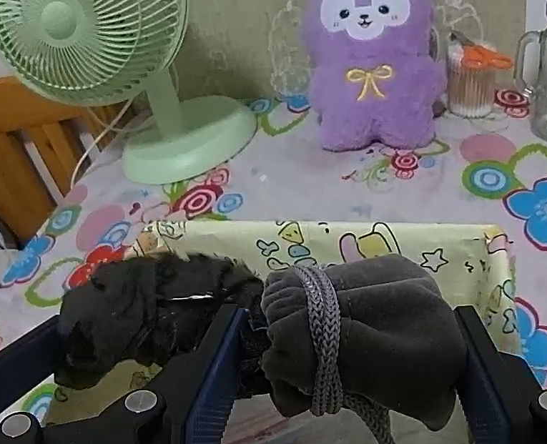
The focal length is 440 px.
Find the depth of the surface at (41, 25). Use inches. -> Looks like 12.5 in.
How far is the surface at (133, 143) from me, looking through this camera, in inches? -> That's 20.6 in.
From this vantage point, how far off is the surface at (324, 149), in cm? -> Estimated at 45.0 cm.
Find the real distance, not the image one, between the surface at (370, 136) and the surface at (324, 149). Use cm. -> 5.1 cm or so.
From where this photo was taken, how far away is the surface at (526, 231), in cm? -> Maybe 30.3 cm.
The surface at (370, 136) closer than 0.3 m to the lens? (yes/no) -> no
